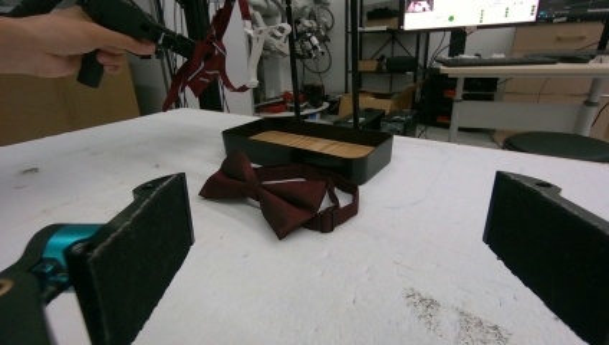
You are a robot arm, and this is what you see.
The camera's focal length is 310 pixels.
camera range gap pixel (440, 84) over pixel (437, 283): 2.42m
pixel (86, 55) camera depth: 0.36m
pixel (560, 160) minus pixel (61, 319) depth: 0.17m
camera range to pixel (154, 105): 2.24m
